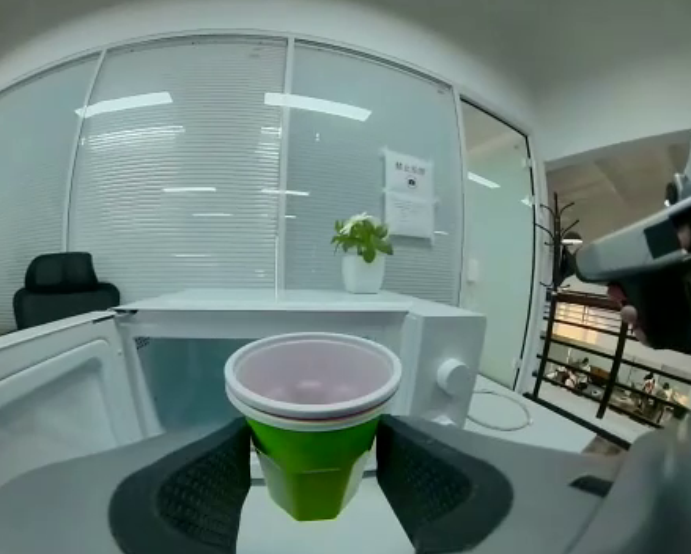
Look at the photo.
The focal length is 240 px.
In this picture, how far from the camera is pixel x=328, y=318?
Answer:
26.1 centimeters
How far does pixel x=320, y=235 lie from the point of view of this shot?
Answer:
119.9 centimeters
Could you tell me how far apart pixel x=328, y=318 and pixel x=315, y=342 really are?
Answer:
15.7 centimeters
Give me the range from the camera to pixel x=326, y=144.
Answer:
119.4 centimeters
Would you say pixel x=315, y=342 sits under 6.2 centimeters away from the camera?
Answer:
Nope
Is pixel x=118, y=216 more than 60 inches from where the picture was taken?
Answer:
Nope
